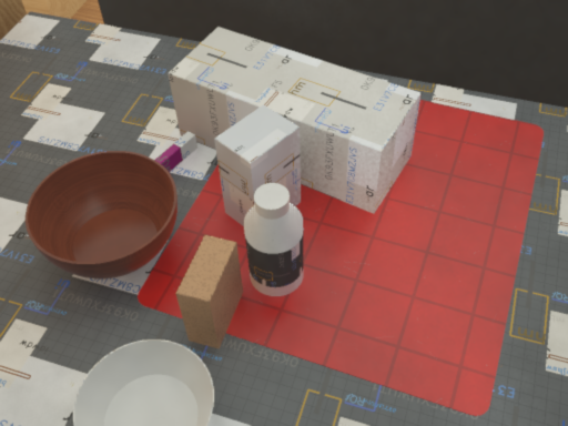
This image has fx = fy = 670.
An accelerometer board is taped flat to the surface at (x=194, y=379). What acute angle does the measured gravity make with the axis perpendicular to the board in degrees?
61
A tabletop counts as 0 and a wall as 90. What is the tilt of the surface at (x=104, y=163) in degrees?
80
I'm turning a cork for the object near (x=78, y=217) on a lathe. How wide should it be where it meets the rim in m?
0.138
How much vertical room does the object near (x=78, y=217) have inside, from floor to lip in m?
0.058
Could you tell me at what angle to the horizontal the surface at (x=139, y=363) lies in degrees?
61
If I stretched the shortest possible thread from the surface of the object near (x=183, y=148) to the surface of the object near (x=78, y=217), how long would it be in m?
0.038
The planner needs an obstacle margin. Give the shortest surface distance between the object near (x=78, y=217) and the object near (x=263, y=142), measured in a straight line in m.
0.045
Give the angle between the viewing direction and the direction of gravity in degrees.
40
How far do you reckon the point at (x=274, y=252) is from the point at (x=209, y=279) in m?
0.064
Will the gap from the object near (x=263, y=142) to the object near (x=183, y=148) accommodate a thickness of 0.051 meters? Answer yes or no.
yes
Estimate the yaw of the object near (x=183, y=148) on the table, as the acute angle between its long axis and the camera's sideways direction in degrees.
53
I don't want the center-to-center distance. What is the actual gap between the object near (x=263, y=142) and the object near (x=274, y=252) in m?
0.023
